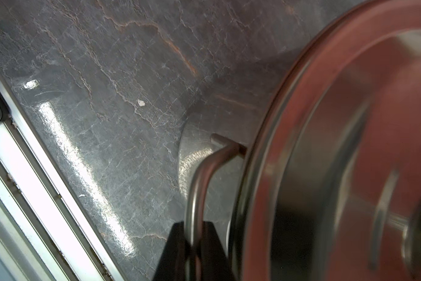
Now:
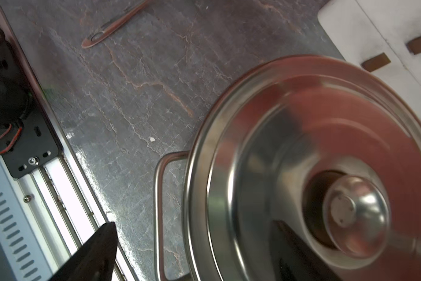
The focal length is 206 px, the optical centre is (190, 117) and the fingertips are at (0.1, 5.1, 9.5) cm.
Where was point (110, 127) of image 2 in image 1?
[81, 83]
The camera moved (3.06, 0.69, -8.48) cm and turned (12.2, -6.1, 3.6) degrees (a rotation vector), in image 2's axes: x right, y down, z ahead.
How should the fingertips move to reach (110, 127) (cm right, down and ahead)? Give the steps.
Match in image 1: (81, 83)
Lens distortion: small
Without the rotation = (81, 83) rotated by (-12.2, 6.1, -3.6) degrees = (108, 134)
Shift in y = 134 - 127 = 7 px, too small to triangulate
Depth by eye ~ 33.0 cm
Right of the camera = (x - centre x) * depth / focal length = (110 - 190) * 33.0 / 206 = -12.8 cm
Down from the camera = (y - centre y) * depth / focal length = (127 - 117) * 33.0 / 206 = 1.6 cm
Offset = (right, down, depth) - fingertips = (-12.8, 1.6, 33.0) - (0.1, 5.1, 9.5) = (-12.9, -3.5, 23.5) cm
If I closed now, would that point be between the fingertips? no
